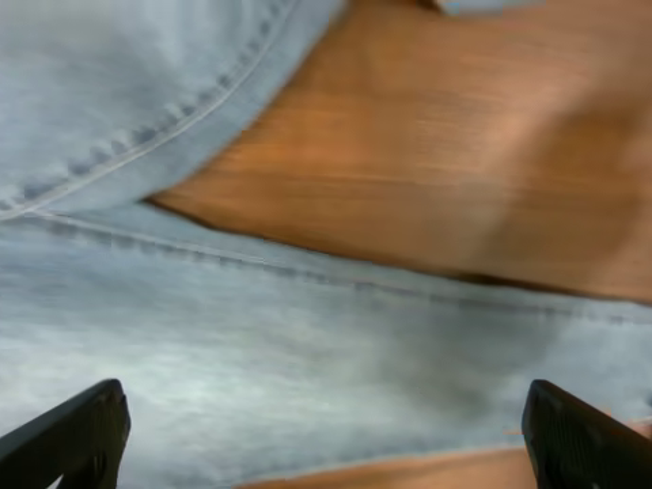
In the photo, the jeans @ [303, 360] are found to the left of the gripper.
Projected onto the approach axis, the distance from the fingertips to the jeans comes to 184 millimeters.
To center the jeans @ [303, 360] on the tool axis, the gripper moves 19 millimeters left and 147 millimeters down.
